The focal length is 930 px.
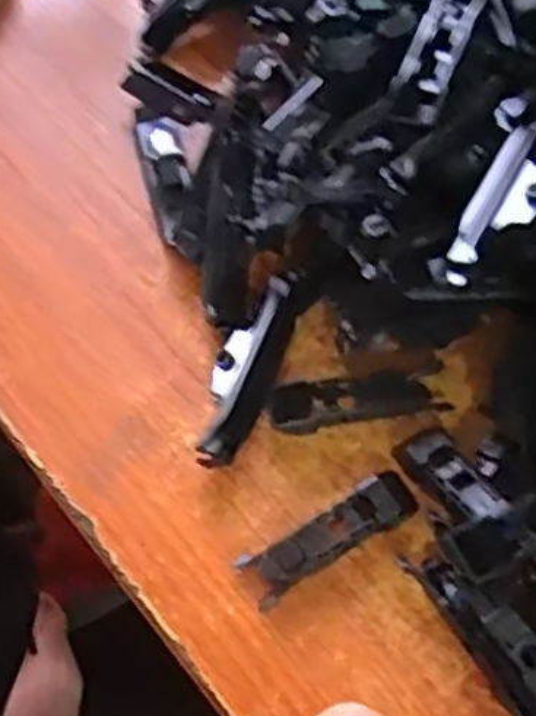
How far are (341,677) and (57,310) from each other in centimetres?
18.2

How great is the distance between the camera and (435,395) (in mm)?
352

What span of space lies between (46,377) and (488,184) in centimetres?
18.2

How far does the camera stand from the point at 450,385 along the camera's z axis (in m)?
0.351

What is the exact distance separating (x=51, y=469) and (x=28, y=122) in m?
0.170

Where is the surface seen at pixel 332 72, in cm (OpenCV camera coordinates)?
(2.4, -10.6, 35.0)

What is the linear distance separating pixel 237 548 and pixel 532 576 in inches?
4.14

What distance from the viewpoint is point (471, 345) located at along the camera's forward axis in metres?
0.351

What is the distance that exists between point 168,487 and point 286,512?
0.045 m

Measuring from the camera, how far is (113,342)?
37.4 centimetres

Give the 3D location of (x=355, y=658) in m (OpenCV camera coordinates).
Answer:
(0.030, 0.103, 0.317)

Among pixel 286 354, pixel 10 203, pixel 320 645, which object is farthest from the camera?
pixel 10 203

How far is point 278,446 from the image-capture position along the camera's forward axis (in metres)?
0.355

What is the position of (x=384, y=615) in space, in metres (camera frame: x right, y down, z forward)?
(0.041, 0.090, 0.323)

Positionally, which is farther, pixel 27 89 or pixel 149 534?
pixel 27 89

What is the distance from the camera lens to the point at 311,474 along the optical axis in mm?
349

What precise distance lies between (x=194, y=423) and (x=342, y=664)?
105mm

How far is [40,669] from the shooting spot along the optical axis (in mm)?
566

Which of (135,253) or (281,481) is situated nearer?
(281,481)

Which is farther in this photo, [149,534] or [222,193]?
[222,193]

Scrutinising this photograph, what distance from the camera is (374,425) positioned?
355mm

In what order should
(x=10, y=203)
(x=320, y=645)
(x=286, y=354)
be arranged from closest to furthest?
1. (x=320, y=645)
2. (x=286, y=354)
3. (x=10, y=203)

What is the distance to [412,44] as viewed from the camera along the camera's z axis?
0.341 meters
